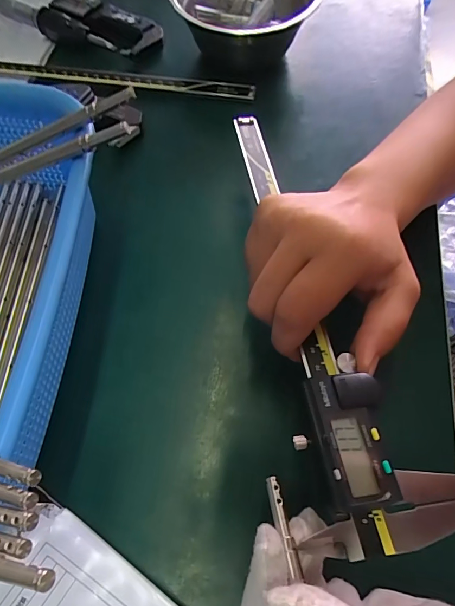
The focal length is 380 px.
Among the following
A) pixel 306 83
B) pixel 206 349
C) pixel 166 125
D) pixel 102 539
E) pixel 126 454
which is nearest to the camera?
pixel 102 539

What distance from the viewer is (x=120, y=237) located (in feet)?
0.970

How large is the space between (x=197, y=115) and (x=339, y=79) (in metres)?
0.138

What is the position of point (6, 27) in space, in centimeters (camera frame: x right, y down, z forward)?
(-21.5, -25.9, 40.7)

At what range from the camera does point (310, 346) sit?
190 mm

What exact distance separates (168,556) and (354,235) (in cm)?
18.7

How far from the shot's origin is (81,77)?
36.8 cm

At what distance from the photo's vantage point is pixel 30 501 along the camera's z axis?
0.387 feet

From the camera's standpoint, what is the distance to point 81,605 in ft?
0.538

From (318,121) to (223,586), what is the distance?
361 mm

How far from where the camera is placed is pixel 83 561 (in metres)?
0.173

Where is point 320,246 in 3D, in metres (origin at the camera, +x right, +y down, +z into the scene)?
(0.041, -0.023, 0.175)

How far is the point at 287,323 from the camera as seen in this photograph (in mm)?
179

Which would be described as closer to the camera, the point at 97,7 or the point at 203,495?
the point at 203,495

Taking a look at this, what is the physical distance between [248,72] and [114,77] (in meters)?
0.118

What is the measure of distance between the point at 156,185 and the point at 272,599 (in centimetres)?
29.6

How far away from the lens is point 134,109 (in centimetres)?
34.5

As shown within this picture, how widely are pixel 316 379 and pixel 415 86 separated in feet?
1.092

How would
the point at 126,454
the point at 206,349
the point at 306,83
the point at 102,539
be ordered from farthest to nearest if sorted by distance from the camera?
1. the point at 306,83
2. the point at 206,349
3. the point at 126,454
4. the point at 102,539

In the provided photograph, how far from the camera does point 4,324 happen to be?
239 millimetres

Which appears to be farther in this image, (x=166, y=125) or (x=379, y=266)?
(x=166, y=125)

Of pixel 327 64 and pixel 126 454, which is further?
pixel 327 64

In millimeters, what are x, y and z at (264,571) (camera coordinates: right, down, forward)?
(14, 100, 125)
